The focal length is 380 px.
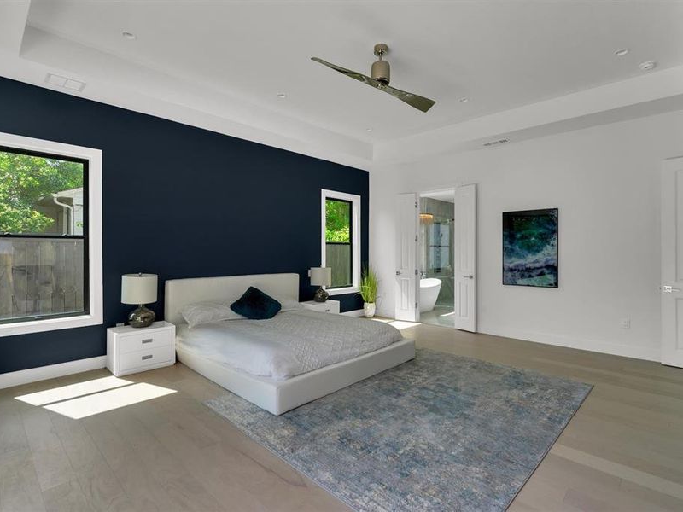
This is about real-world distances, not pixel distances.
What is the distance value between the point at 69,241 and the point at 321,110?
3.25 m

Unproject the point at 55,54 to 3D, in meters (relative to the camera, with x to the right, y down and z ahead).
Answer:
(-2.43, -1.71, 3.24)

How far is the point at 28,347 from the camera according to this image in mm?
3613

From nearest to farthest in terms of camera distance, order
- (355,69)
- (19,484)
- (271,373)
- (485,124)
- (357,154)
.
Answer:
(19,484)
(271,373)
(355,69)
(485,124)
(357,154)

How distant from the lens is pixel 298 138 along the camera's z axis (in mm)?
5320

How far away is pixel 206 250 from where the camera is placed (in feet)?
16.2

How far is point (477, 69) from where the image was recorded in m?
3.78

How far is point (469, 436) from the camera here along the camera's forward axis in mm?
2588

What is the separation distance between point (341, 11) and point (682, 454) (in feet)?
12.5

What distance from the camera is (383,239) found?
7085 millimetres

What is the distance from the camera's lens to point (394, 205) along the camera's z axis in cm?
689

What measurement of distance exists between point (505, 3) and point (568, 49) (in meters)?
1.05

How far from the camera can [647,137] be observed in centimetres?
431

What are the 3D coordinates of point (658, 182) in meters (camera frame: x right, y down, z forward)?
(3.62, -0.84, 4.24)

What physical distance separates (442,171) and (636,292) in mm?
3150

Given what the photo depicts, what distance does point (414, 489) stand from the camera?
2.03 m

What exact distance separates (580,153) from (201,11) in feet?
15.0

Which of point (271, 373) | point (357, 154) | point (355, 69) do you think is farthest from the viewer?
point (357, 154)

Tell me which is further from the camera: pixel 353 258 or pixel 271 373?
pixel 353 258

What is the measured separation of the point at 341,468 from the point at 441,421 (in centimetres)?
94

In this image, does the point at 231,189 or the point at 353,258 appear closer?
the point at 231,189

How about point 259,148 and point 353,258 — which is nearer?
point 259,148

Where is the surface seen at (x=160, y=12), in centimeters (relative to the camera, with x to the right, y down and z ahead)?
(-138, -186, 290)
